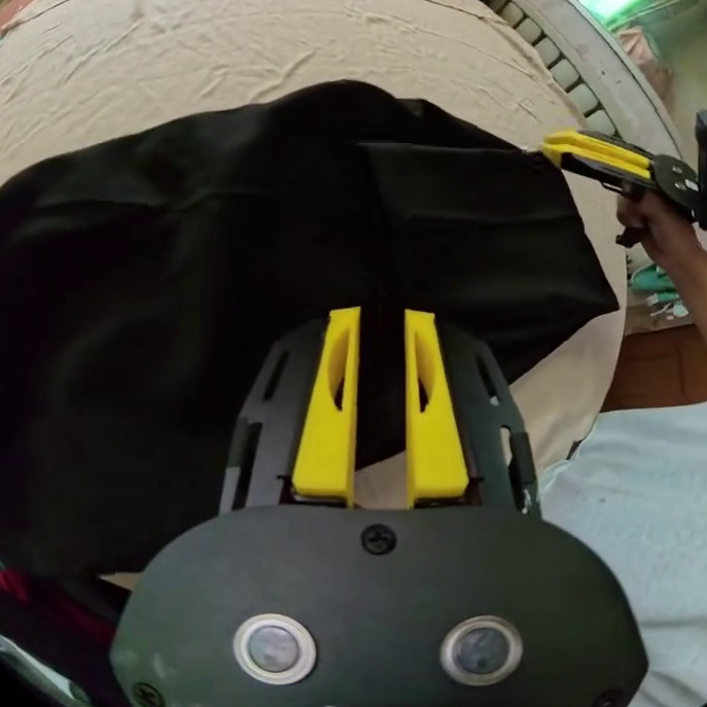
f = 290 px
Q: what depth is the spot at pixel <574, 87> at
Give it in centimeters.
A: The camera is 67.1 centimetres from the spot at pixel <574, 87>.
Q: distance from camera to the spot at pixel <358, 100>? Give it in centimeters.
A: Close to 17.7 centimetres.
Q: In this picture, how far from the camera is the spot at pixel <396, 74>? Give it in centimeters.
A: Roughly 25.5 centimetres from the viewpoint.
